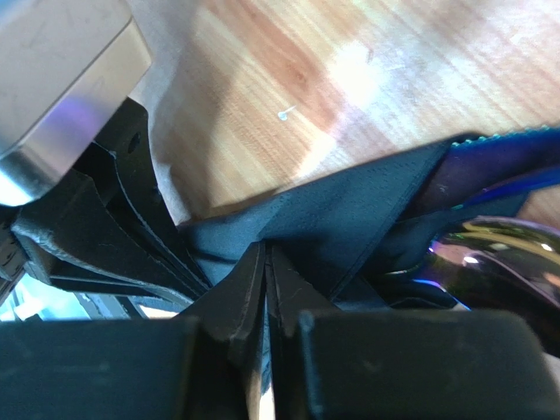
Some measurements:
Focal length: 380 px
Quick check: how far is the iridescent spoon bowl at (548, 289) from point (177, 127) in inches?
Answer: 5.8 inches
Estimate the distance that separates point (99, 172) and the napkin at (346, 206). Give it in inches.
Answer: 3.2 inches
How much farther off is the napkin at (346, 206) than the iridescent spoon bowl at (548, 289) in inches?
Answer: 1.2 inches
